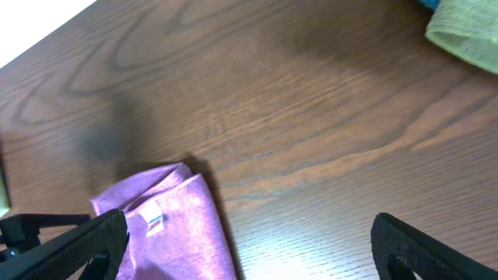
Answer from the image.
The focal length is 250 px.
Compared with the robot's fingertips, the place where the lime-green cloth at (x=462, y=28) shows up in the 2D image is higher.
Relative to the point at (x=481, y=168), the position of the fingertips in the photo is lower.
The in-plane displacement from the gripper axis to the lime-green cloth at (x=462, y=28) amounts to 17.7 centimeters to the right and 6.8 centimeters up.
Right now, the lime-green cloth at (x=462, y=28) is 24.5 centimeters from the gripper tips.
